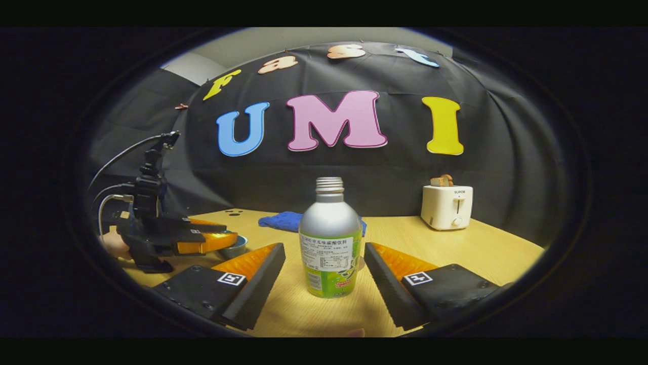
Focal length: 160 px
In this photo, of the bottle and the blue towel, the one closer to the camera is the bottle.
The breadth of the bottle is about 6.1 centimeters.
